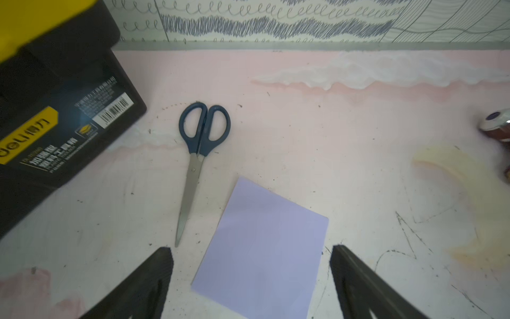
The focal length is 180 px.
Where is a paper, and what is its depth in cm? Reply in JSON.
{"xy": [259, 267], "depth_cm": 19.4}
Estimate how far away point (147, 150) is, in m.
0.230
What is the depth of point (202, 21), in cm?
29.6
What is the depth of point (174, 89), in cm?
26.6
